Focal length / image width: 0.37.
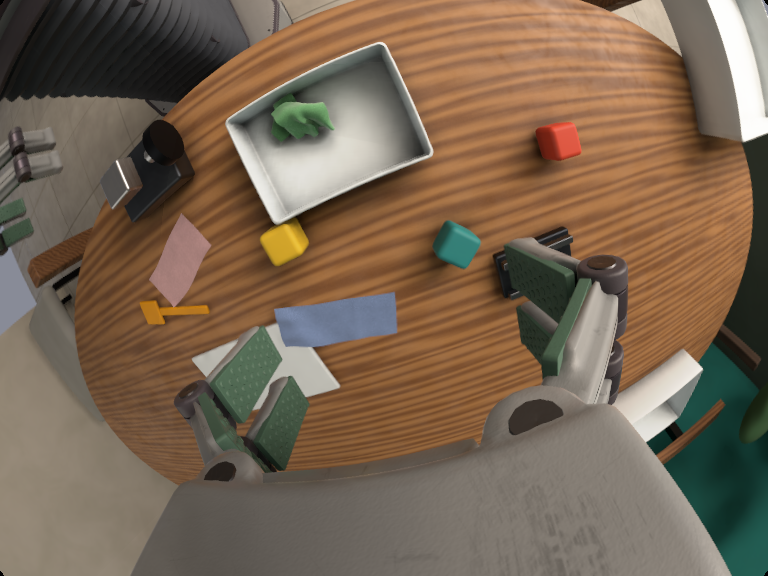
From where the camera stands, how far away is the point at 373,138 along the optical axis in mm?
344

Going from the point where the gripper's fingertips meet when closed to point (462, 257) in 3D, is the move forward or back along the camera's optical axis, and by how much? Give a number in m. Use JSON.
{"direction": "forward", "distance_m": 0.248}

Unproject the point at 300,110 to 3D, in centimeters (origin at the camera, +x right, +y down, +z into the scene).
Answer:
(-10.1, -21.4, 29.2)

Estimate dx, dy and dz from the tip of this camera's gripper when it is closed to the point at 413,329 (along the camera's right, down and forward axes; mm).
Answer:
(45, 49, 359)

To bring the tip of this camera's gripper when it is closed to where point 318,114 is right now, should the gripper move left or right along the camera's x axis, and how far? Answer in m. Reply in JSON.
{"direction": "left", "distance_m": 0.084}

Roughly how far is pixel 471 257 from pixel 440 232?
57mm

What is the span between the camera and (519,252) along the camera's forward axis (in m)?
0.098

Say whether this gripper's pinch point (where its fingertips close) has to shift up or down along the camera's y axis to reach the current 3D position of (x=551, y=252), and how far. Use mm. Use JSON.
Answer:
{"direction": "up", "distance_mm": 34}

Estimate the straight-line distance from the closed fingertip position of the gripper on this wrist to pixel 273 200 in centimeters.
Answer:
31.3

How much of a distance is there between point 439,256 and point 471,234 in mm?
53

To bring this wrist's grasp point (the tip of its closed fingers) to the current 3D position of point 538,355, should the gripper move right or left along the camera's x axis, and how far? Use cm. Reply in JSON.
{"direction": "right", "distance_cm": 5.9}

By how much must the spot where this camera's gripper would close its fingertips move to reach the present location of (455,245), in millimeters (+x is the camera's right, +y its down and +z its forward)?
(89, -78, 240)

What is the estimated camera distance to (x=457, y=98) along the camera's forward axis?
1.057ft

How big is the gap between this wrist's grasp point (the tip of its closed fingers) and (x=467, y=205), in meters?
0.322

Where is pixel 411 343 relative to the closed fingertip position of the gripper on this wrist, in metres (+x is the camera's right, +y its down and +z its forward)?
(0.043, 0.076, 0.373)

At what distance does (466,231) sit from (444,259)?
0.159ft

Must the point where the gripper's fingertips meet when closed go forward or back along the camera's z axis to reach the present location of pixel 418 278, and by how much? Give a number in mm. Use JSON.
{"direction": "forward", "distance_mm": 316}

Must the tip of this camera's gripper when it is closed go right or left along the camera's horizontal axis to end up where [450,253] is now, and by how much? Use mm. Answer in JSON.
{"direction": "right", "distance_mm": 83}

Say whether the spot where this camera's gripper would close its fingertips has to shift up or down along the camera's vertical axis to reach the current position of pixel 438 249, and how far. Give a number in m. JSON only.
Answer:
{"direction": "up", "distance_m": 0.073}

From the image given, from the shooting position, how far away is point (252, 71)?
29.1 centimetres
